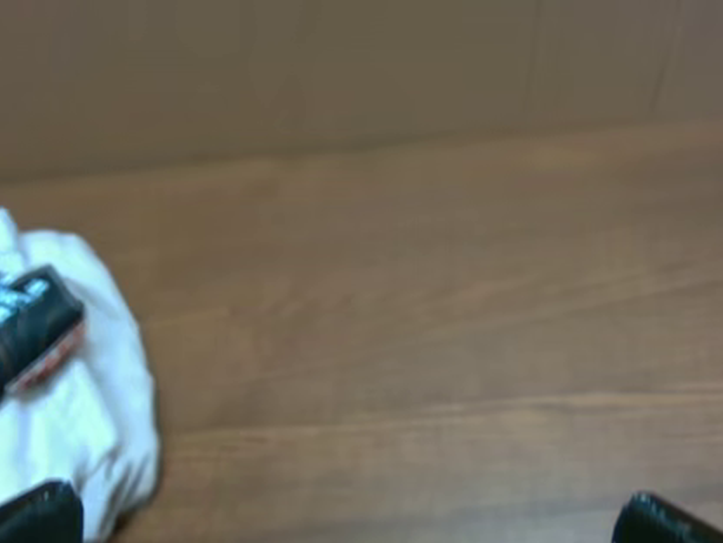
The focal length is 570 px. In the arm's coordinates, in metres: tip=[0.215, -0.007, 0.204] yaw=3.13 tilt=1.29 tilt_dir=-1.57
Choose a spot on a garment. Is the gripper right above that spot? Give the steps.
Garment: pixel (70, 432)
Spot straight below the gripper: below the image
Gap right in the image ~ -0.163 m
Gap up in the image ~ 0.136 m
Image right, in the arm's axes = (cos(yaw), sin(yaw)) = (cos(3.13), sin(3.13)) = (-1.000, 0.012)
Image up, in the arm's axes = (-sin(yaw), cos(yaw)) = (-0.012, -1.000)
Move = gap right * image right + gap up * image up = -0.163 * (-1.000, 0.012) + 0.136 * (-0.012, -1.000) = (0.161, -0.138) m
Goal = tip + move = (0.215, -0.007) + (0.161, -0.138) = (0.376, -0.145) m
Length of the move = sqrt(0.161**2 + (-0.138)**2) = 0.212 m
Lined up (within 0.02 m)? 0.212 >= 0.02, so no
